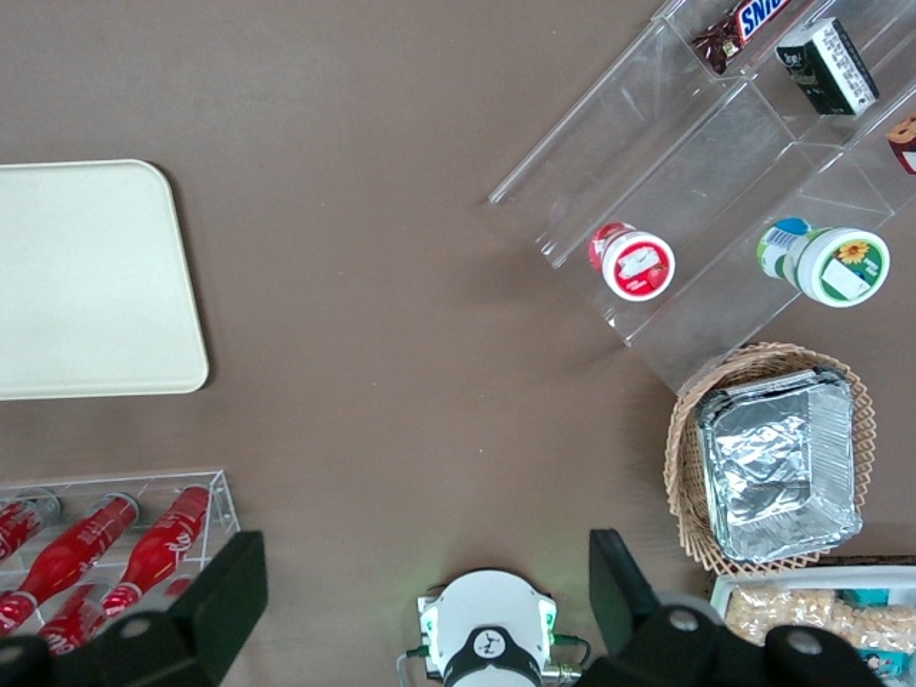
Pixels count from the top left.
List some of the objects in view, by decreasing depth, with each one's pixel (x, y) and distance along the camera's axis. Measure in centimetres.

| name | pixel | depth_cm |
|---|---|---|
| brown wicker basket | [683, 473] | 65.8 |
| silver foil package | [777, 455] | 60.4 |
| clear plastic organizer | [684, 152] | 57.3 |
| clear plastic bin | [608, 143] | 57.2 |
| white plastic container | [636, 265] | 42.6 |

